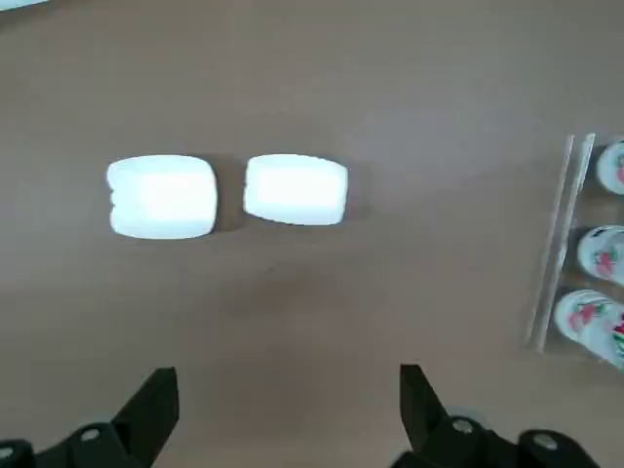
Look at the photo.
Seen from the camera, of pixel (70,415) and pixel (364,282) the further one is pixel (70,415).
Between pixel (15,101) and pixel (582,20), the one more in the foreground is pixel (582,20).
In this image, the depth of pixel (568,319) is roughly 45.6 centimetres.
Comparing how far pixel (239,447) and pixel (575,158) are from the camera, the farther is pixel (239,447).
